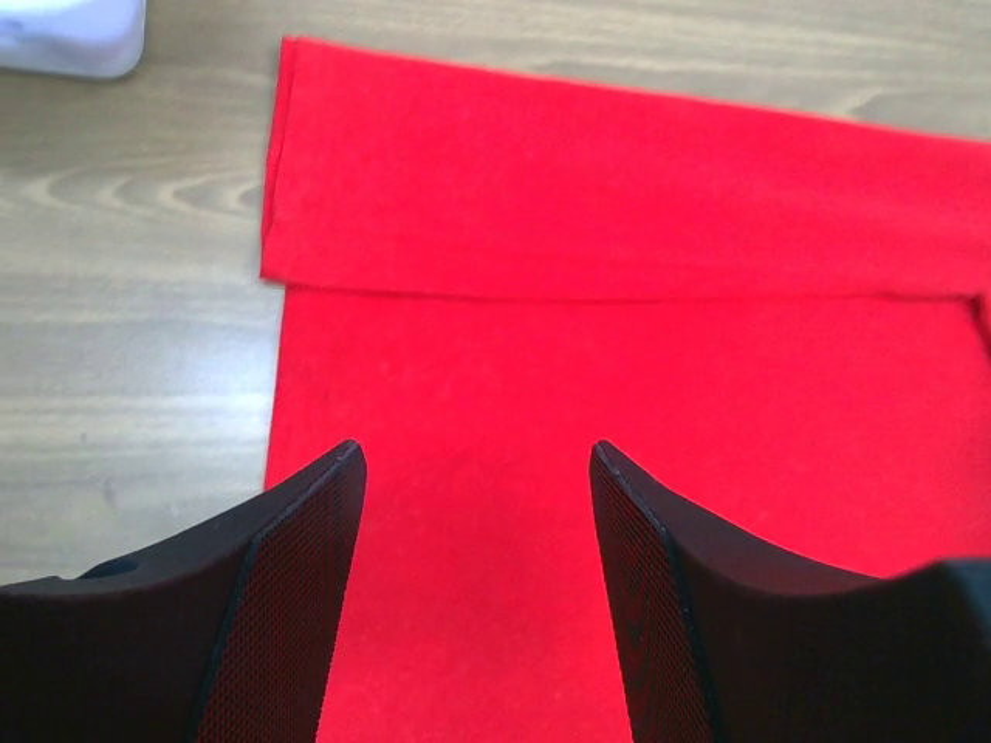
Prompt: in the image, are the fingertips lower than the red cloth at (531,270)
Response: Yes.

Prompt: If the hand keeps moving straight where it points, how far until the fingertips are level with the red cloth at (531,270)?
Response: Close to 14.7 cm.

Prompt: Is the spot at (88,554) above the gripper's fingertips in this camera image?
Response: No.

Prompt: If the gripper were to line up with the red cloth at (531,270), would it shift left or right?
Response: right

